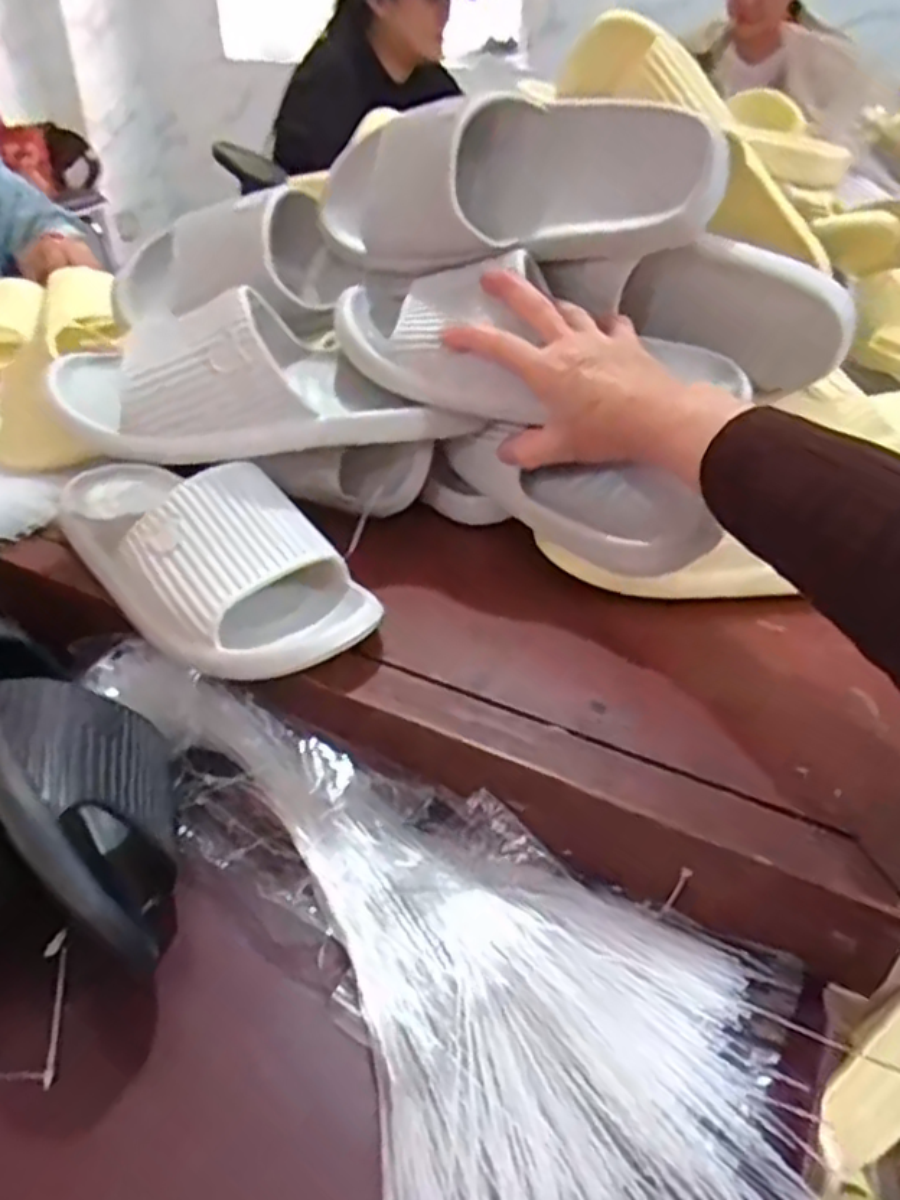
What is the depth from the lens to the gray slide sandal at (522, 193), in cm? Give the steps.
Edges: (322, 196), (727, 163)
Actual size across the line of sight ≈ 28.6 cm
Size in pixels = √((727 - 322)² + (196 - 163)²) = 406 px
Focal length ≈ 860 px
Depth = focal length · actual size / size in pixels = 860 · 28.6 / 406 = 60.6 cm
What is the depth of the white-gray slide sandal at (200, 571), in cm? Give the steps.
Edges: (115, 463), (291, 675)
Actual size across the line of sight ≈ 17.7 cm
Size in pixels = √((291 - 115)² + (675 - 463)²) = 276 px
Depth = focal length · actual size / size in pixels = 860 · 17.7 / 276 = 55.2 cm
